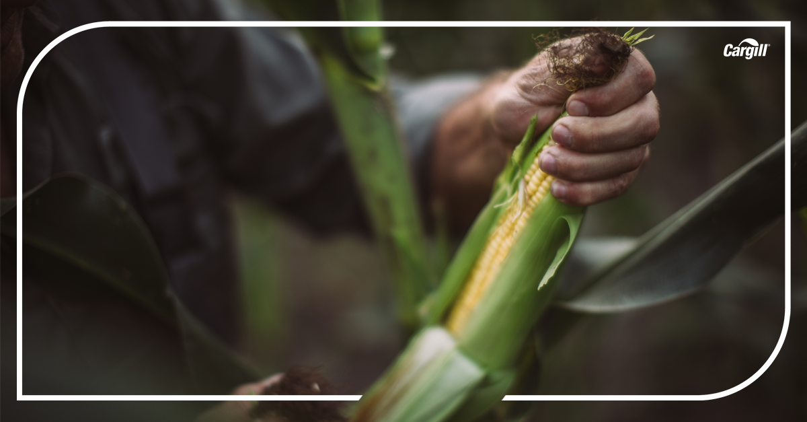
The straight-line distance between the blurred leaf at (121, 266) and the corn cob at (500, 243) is 31.0 cm.
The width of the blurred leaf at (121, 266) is 9.1 cm.
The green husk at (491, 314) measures 7.6 cm across.
